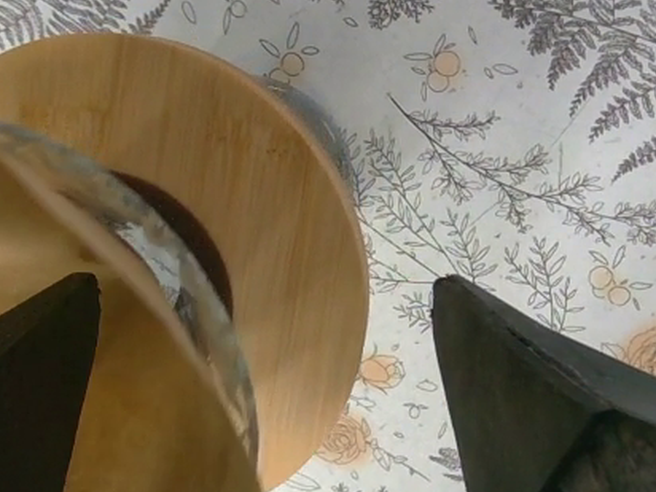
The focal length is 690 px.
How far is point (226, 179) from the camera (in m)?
0.147
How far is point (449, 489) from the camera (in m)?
0.308
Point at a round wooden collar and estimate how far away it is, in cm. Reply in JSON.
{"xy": [132, 97], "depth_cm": 14.8}
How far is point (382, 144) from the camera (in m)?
0.280
